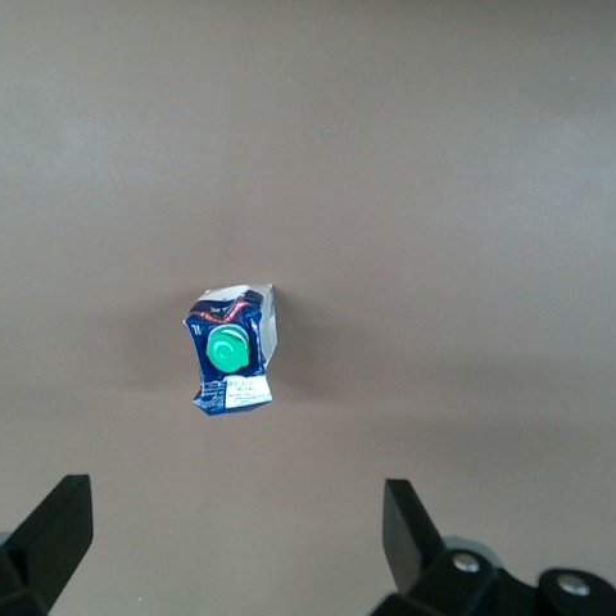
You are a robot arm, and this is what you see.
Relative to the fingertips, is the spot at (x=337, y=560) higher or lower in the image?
lower
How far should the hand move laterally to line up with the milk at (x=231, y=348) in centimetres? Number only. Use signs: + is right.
-1.8
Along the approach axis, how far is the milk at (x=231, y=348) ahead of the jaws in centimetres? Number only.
19.0
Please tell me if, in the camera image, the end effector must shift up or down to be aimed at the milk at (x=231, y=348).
up
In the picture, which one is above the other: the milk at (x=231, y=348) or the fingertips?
the milk at (x=231, y=348)
